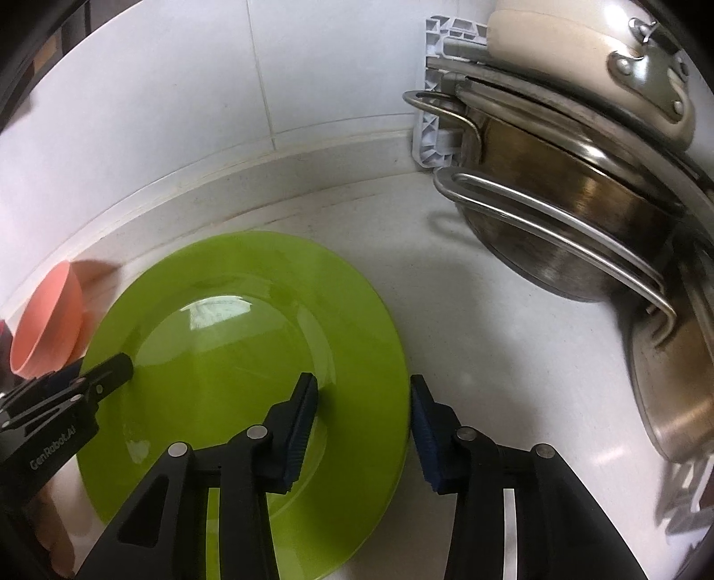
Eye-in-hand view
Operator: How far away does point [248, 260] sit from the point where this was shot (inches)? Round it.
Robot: That's 6 inches.
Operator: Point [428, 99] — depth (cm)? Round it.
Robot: Looks like 16 centimetres.
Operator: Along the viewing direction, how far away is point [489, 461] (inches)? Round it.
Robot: Maybe 2 inches.
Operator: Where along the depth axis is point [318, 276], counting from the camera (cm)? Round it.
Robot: Roughly 15 centimetres.
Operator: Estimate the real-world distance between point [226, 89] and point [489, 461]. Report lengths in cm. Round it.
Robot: Approximately 27 centimetres.
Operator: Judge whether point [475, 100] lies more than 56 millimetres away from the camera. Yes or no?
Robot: Yes.
